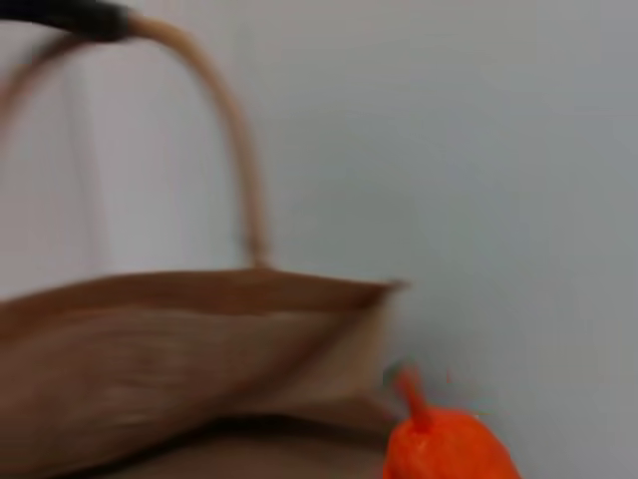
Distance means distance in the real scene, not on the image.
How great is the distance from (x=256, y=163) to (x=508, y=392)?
29.0 cm

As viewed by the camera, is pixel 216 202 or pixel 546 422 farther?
pixel 216 202

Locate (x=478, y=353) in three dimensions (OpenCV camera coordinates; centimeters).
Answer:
(10.6, 7.8, 42.0)

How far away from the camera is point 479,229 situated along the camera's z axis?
0.397 m

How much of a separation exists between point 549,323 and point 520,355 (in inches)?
1.35

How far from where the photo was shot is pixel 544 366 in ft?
1.245

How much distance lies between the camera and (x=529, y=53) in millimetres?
344

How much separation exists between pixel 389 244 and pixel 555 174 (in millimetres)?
146

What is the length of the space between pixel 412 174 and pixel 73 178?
1.438 feet

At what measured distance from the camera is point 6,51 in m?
0.574

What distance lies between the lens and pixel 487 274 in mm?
400

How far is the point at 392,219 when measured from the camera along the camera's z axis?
0.453 metres

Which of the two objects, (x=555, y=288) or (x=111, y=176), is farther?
(x=111, y=176)

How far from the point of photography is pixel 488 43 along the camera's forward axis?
1.199 ft

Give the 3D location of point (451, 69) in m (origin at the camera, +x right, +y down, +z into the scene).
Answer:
(0.081, -0.111, 0.392)

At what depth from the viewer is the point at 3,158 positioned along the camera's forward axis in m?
0.625

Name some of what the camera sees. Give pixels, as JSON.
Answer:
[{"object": "orange", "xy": [444, 450]}]

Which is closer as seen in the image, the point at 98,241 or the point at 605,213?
the point at 605,213
